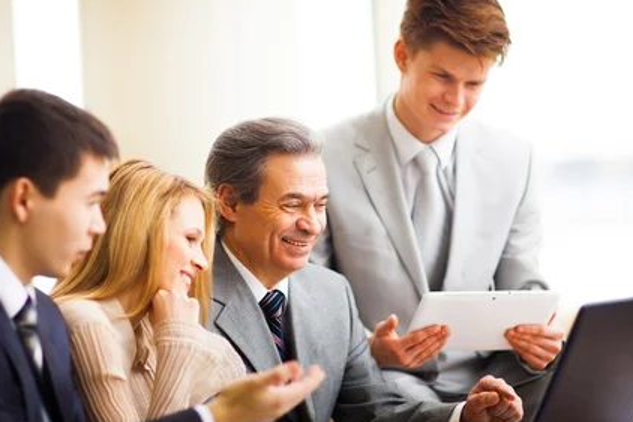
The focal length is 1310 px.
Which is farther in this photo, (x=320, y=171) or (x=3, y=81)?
(x=3, y=81)

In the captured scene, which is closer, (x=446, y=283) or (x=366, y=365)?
(x=366, y=365)

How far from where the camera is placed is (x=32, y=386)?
186cm

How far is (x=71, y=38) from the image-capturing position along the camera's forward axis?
457cm

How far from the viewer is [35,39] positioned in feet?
14.7

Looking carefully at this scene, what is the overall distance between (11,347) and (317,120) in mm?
3267

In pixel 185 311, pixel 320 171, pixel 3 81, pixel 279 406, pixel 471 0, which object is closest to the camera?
pixel 279 406

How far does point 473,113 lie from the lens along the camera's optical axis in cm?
525

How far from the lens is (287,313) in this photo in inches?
116

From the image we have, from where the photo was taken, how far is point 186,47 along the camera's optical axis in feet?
15.3

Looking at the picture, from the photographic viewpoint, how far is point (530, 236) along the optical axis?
395cm

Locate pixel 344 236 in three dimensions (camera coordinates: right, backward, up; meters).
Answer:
(0.08, -3.75, -0.07)

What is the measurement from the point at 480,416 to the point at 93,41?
2437 millimetres

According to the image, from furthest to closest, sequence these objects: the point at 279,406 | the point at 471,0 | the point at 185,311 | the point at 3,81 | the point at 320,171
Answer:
the point at 3,81, the point at 471,0, the point at 320,171, the point at 185,311, the point at 279,406

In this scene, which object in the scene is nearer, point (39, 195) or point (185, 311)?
point (39, 195)

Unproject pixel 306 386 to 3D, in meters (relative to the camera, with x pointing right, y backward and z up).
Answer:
(-0.01, -1.82, -0.24)

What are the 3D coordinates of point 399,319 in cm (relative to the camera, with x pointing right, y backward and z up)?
(24, -374, -31)

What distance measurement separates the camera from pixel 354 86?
201 inches

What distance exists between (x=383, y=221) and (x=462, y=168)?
300 millimetres

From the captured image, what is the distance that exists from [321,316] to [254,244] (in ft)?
0.77

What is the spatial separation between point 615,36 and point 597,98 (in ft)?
0.85

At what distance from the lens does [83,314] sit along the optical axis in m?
2.28

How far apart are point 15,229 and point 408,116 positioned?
210cm
